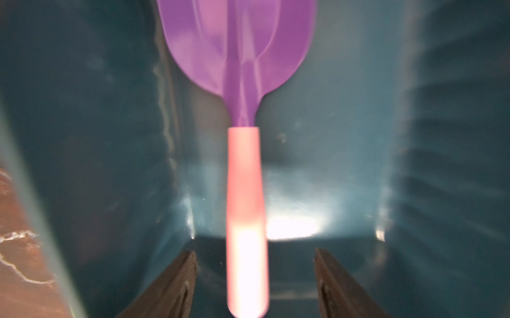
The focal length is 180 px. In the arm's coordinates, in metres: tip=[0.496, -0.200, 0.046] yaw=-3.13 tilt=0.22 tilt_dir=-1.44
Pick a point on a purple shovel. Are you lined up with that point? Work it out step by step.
Purple shovel: at (238, 43)
Where the gripper would land: (254, 254)
Offset right in the image ≈ -0.007 m
Offset up in the image ≈ 0.101 m
Image right, in the arm's axes = (cos(yaw), sin(yaw)) = (cos(-3.13), sin(-3.13)) = (-1.000, -0.012)
Image up, in the arm's axes = (-sin(yaw), cos(yaw)) = (0.012, -1.000)
Move = offset right × image right + offset up × image up = -0.007 × (-1.000, -0.012) + 0.101 × (0.012, -1.000) = (0.008, -0.101) m
Goal = tip + move = (0.496, -0.200) + (0.008, -0.101) = (0.504, -0.301) m
Length of the move = √(0.008² + (-0.101)²) = 0.101 m
Lined up (within 0.02 m)? 0.101 ≥ 0.02, so no
